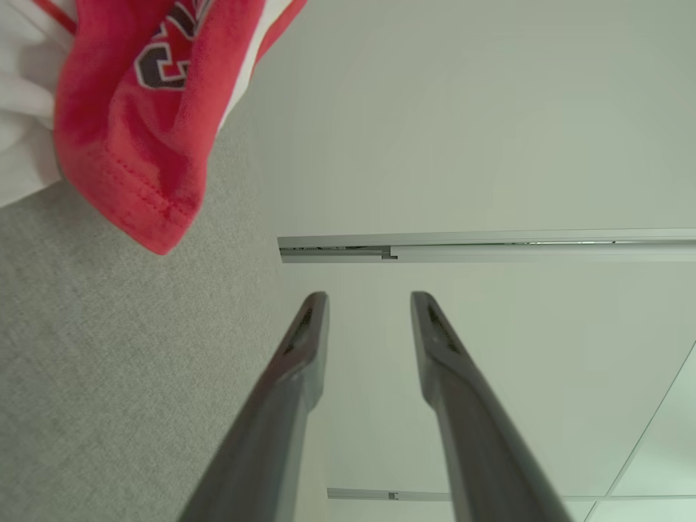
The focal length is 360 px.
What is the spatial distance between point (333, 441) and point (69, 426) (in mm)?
1115

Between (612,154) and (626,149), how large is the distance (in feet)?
0.078

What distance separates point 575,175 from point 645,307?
36.2 centimetres

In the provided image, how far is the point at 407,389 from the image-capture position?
3.199 feet

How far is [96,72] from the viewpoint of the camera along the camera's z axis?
0.359 ft

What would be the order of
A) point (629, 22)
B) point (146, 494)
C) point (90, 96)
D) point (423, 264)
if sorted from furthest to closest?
point (423, 264), point (629, 22), point (146, 494), point (90, 96)

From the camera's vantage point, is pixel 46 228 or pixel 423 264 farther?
pixel 423 264

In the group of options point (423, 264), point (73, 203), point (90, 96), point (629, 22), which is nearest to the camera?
point (90, 96)

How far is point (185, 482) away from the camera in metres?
0.207

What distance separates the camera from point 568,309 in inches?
29.88

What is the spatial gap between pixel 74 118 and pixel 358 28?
55.8cm

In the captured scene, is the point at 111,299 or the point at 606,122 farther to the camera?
the point at 606,122

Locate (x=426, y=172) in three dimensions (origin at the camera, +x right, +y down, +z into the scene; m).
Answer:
(0.149, -0.167, 0.662)

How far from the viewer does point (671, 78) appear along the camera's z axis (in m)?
0.508

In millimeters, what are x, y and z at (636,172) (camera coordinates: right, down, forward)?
(524, -160, 594)

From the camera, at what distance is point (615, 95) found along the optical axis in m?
0.540

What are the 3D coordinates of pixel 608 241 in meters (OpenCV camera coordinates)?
(0.521, -0.037, 0.668)

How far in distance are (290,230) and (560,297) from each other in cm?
60.4

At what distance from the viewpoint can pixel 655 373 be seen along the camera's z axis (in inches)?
31.56

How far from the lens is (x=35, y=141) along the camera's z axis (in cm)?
11.0

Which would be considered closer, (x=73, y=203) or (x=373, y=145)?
(x=73, y=203)

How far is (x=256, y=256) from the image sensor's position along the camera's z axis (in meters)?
0.313

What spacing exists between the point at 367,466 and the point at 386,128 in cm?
107.4
